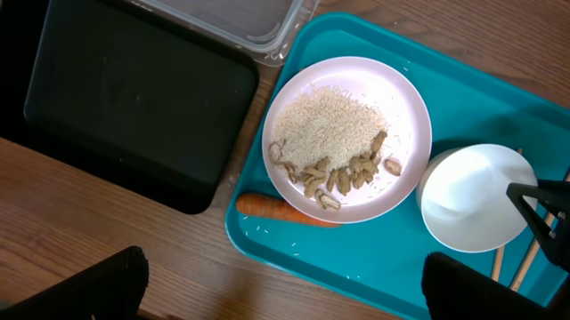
<question>Looking at the picture, what's the actual width of the rice at <329, 125>?</question>
<answer>~10.9 cm</answer>
<question>Please tell me the depth of the rice at <329, 125> as seen from the camera.</question>
<answer>~32.7 cm</answer>
